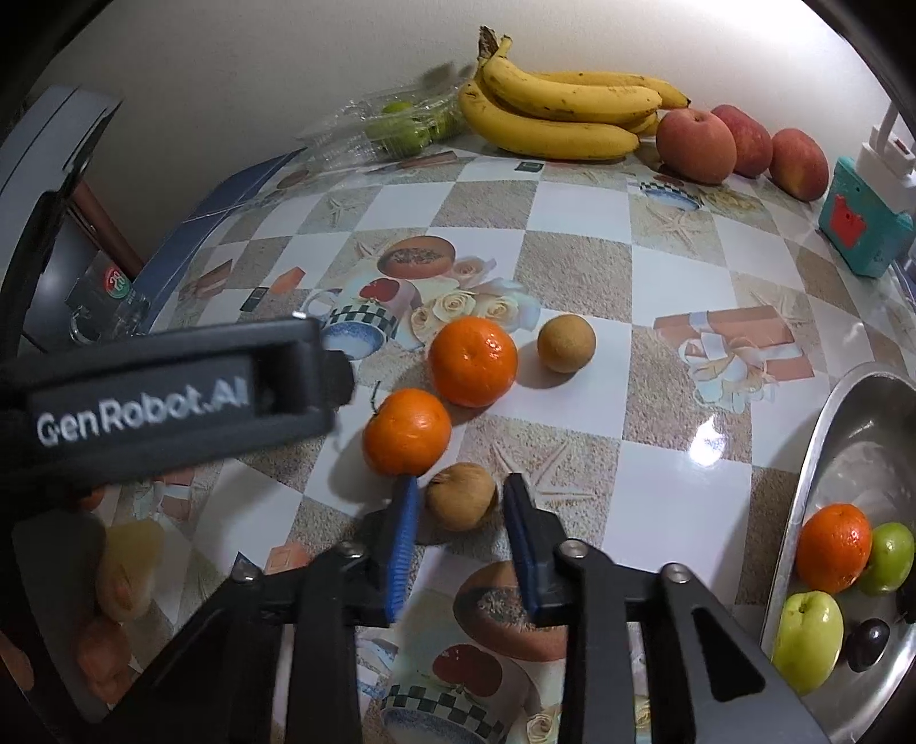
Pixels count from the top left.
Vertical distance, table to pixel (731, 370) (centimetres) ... 0.0
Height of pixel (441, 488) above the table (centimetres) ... 2.2
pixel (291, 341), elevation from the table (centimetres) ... 10.4
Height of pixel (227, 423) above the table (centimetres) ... 10.6
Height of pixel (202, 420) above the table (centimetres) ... 10.9
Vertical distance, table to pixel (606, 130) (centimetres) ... 2.9
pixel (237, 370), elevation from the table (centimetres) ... 10.8
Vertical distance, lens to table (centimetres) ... 13.9
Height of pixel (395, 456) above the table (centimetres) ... 2.9
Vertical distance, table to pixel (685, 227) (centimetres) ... 0.0
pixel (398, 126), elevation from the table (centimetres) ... 3.4
